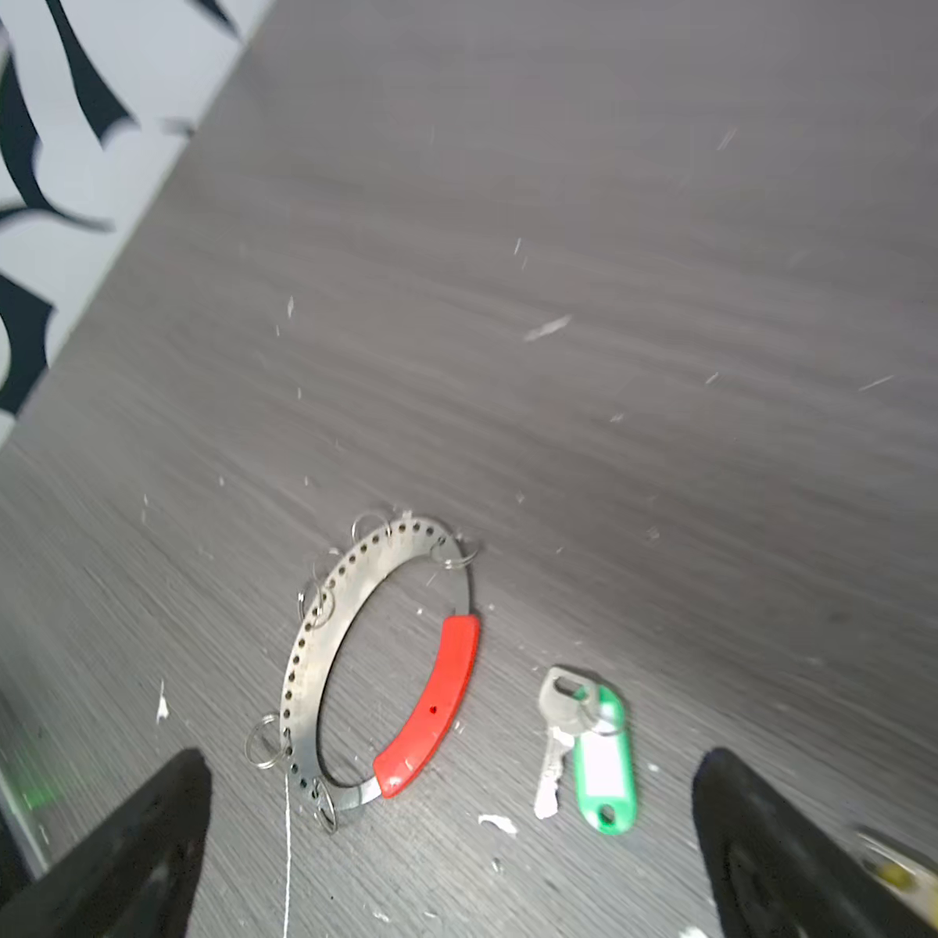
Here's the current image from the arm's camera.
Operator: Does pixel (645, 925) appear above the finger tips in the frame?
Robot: No
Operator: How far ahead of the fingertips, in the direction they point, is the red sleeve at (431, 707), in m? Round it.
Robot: 0.10 m
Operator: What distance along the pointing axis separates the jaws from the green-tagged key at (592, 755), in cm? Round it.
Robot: 7 cm
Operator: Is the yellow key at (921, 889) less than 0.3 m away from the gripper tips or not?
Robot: Yes
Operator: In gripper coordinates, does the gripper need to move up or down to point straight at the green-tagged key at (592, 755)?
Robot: Down
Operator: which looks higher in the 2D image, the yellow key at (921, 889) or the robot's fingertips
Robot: The robot's fingertips
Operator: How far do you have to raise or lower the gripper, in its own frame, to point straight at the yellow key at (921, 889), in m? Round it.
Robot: Down by 0.09 m
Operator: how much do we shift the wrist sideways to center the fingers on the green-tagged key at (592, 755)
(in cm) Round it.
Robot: Right by 6 cm
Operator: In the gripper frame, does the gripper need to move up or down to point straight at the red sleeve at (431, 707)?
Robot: Down
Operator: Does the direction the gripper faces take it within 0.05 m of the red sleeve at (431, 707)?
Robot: No
